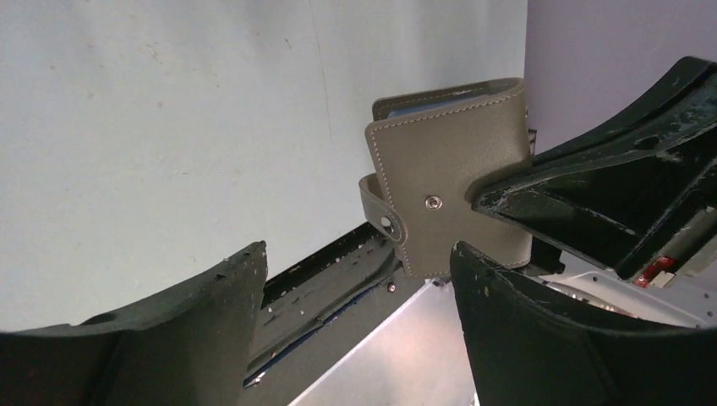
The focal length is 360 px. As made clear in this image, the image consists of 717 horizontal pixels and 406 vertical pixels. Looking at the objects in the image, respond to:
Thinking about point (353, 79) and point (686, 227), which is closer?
point (686, 227)

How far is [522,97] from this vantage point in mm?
168

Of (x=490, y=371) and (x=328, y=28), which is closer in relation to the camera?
(x=490, y=371)

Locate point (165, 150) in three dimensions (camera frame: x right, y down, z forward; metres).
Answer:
(-0.127, -0.034, 0.234)

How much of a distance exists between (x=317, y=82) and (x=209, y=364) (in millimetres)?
259

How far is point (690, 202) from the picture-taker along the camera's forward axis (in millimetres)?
159

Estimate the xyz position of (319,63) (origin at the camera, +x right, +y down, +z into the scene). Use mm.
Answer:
(-35, -118, 305)

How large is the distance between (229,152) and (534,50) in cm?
57.5

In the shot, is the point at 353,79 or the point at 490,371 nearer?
the point at 490,371

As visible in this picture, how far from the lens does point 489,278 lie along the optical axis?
0.103 meters

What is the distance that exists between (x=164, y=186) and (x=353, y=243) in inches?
7.77

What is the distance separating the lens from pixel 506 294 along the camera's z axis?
92mm

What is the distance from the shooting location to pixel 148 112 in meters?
0.222

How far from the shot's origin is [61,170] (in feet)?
0.650

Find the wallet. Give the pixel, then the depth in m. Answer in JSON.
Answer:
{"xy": [448, 186], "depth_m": 0.188}

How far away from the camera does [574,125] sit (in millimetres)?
627

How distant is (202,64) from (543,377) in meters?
0.252

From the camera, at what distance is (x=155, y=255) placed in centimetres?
24.3
